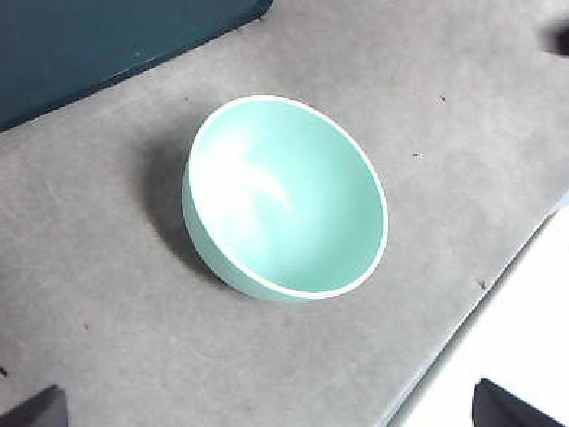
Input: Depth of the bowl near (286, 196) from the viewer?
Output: Roughly 41.9 cm from the viewpoint.
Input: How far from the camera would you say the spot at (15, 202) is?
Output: Close to 33.6 cm.
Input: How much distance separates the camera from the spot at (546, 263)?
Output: Close to 51.2 cm.
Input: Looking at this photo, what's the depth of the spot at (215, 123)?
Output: Estimated at 35.7 cm.
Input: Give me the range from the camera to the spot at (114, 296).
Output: 34.0 cm or so.
